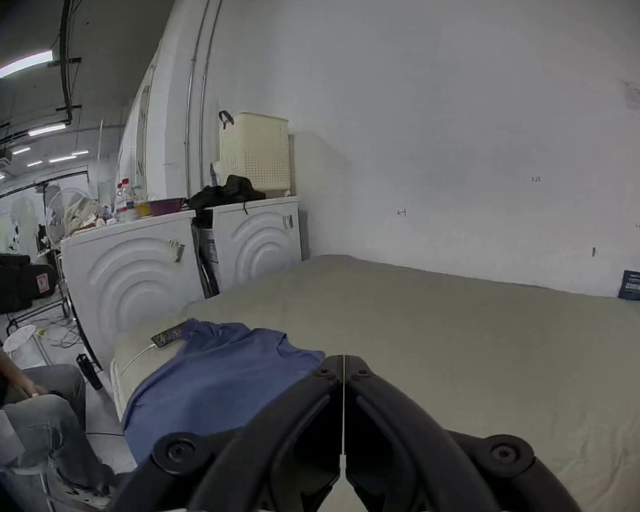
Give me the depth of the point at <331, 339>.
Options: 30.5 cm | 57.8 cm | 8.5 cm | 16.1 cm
57.8 cm
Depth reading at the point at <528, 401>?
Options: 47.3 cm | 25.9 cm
25.9 cm
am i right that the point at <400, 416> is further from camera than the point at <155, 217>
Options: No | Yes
No
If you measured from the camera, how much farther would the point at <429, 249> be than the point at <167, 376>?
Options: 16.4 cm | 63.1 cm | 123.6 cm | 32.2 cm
63.1 cm
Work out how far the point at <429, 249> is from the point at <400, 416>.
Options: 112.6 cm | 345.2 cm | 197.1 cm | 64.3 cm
112.6 cm
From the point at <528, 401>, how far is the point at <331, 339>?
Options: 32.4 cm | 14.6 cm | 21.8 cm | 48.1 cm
48.1 cm
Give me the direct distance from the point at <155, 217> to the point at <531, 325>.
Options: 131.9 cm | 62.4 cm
131.9 cm
